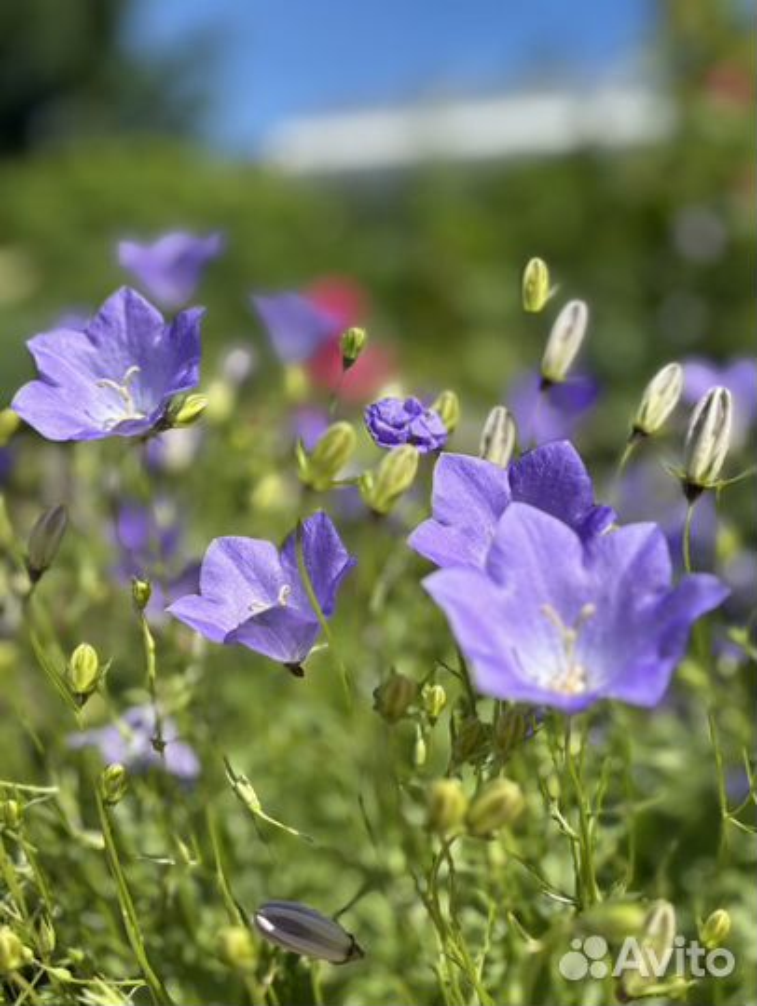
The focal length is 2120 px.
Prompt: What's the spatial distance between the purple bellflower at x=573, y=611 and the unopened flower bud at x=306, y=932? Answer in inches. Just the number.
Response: 2.1

